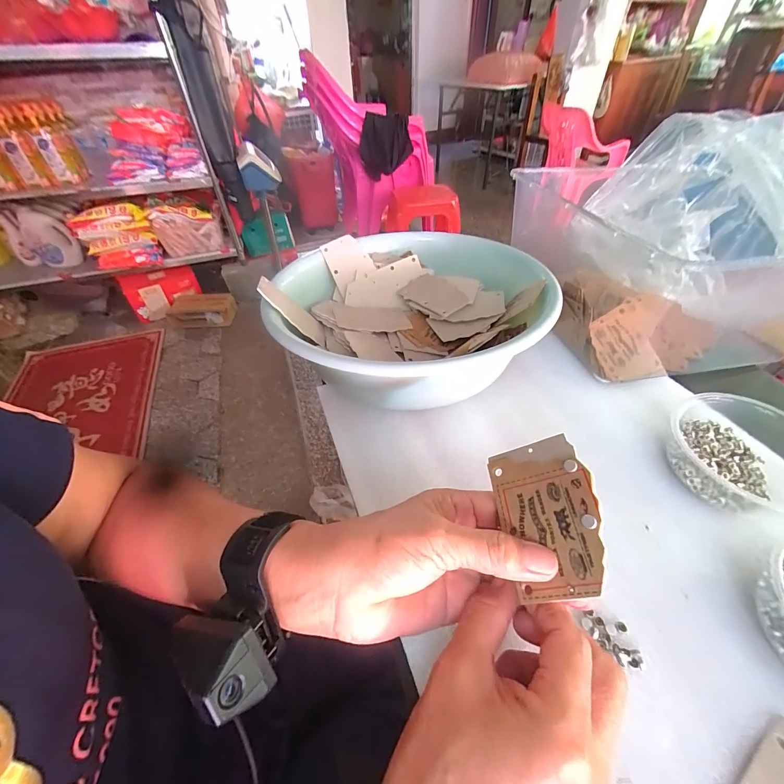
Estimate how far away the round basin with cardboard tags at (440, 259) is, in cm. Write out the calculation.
Endpoints: (260, 313), (561, 313)
Physical size ≈ 33.5 cm
Apparent size = 561 - 260 = 301 px
Focal length ≈ 340 px
Distance from the camera = focal length * physical size / apparent size = 340 * 33.5 / 301 = 37.8 cm
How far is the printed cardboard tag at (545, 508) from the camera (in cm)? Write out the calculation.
Endpoints: (531, 443), (573, 600)
Physical size ≈ 9.2 cm
Apparent size = sqrt((573 - 531)^2 + (600 - 443)^2) = 163 px
Distance from the camera = focal length * physical size / apparent size = 340 * 9.2 / 163 = 19.2 cm
